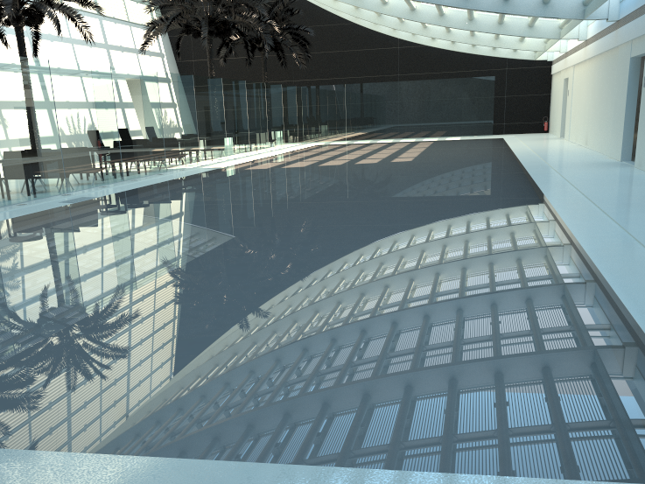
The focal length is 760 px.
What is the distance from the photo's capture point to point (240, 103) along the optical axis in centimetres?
2935

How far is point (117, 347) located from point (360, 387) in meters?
1.86

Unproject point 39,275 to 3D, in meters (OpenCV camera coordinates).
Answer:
(-2.88, 0.33, 7.77)

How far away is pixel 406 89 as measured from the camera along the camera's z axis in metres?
38.6

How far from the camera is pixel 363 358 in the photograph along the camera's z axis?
183 inches

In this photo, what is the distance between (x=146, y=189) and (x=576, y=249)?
37.6 ft

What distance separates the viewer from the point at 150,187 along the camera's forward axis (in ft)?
58.4

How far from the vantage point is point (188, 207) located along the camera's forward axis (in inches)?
525

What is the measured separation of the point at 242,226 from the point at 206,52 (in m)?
32.4

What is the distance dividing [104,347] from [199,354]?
0.71m

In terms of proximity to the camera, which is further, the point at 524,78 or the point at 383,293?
the point at 524,78

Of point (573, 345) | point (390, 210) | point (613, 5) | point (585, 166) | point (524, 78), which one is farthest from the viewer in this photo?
point (524, 78)

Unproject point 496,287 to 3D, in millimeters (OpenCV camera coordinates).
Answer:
(1447, 381, 6422)

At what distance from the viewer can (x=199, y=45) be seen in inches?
1633

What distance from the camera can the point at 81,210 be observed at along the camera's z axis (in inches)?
537

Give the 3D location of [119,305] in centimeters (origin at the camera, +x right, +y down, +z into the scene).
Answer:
(-168, 52, 628)

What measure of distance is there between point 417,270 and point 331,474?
4.32 meters

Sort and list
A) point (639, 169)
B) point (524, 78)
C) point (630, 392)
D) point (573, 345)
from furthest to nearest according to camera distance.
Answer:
point (524, 78) → point (639, 169) → point (573, 345) → point (630, 392)

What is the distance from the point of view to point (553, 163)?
1925cm

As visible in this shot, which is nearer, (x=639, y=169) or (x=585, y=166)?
(x=639, y=169)

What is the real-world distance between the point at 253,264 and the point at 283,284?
43.0 inches

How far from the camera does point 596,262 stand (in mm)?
7303
